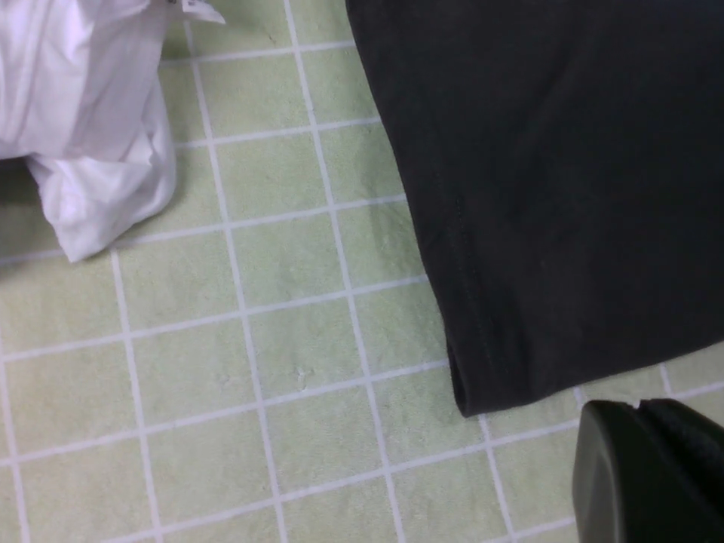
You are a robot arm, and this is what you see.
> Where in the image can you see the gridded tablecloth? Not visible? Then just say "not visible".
(225, 339)
